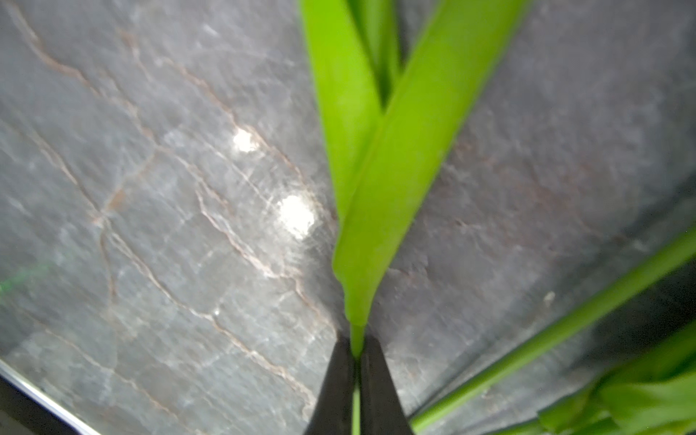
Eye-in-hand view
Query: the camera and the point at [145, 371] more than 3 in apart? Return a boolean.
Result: True
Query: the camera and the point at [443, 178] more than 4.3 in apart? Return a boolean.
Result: False
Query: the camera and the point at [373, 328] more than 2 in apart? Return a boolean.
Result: True
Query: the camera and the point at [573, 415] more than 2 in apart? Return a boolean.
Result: True
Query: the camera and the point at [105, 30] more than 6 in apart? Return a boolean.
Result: False
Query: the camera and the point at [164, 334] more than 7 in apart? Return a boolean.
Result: False
